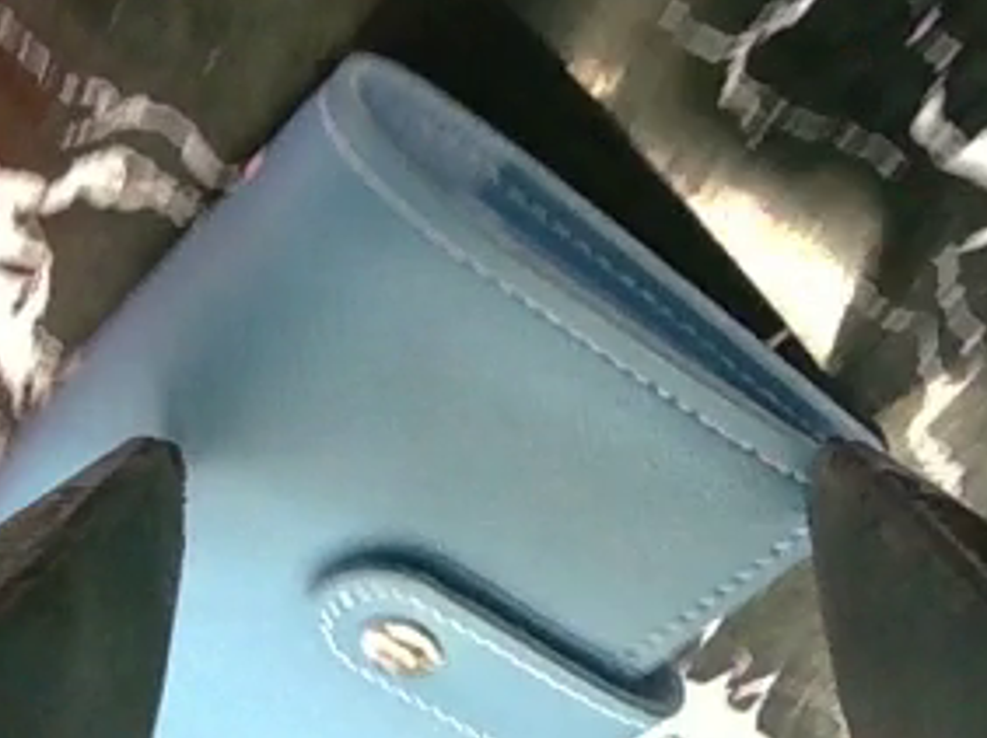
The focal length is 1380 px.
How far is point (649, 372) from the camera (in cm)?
14.1
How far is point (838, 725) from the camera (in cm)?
18.2
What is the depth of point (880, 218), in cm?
14.1
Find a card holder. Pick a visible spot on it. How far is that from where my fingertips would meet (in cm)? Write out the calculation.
Where the fingertips would meet: pixel (501, 477), depth: about 14.9 cm
Card holder: pixel (491, 459), depth: about 14.9 cm
Forward = object depth - fingertip depth = 14.9 - 14.9 = 0.0 cm
Right of the fingertips: about -0.1 cm
Down from the fingertips: about -0.2 cm
Distance = sqrt(forward^2 + right^2 + down^2) = sqrt(0.0^2 + (-0.1)^2 + (-0.2)^2) = 0.2 cm
